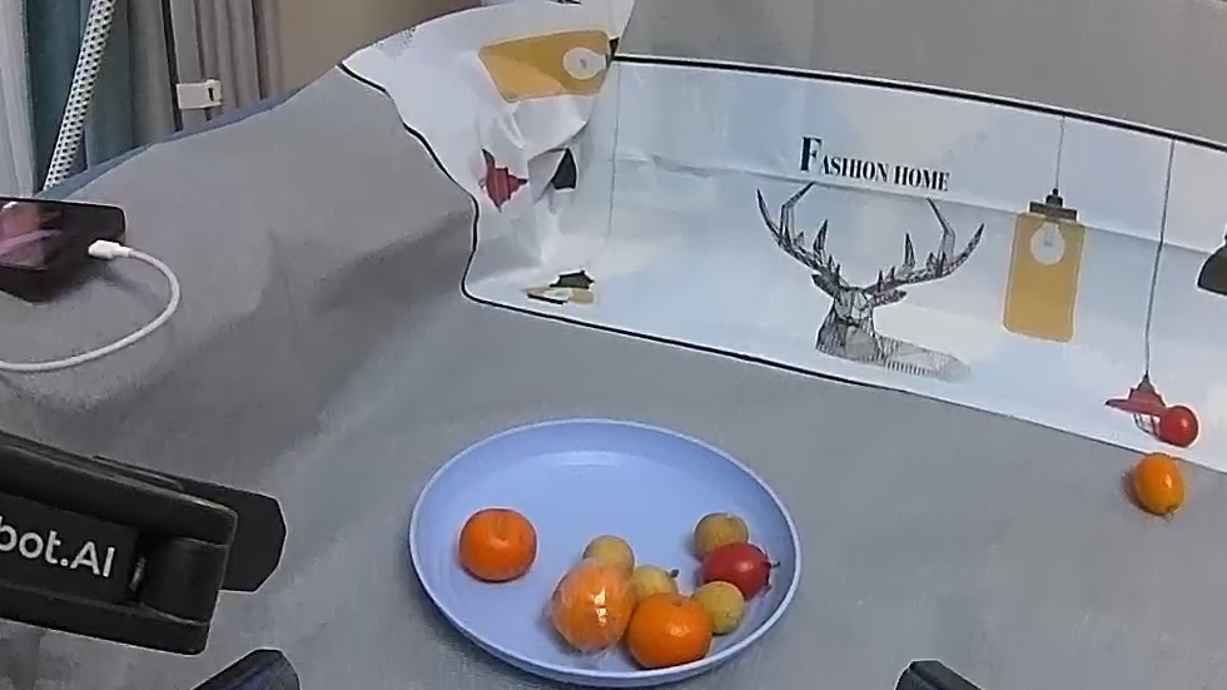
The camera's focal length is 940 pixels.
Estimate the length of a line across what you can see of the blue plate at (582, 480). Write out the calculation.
Real size ≈ 19.1 cm
Edges: (412, 554), (798, 554)
Size in pixels = 798 - 412 = 386 px
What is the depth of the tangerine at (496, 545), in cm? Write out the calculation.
Real size ≈ 3.8 cm
Edges: (458, 545), (536, 545)
Size in pixels = 536 - 458 = 78 px
Distance from the camera = focal length × real size / size in pixels = 940 × 3.8 / 78 = 45.8 cm
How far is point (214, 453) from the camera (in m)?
0.47
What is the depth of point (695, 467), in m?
0.52
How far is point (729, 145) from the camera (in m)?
0.75
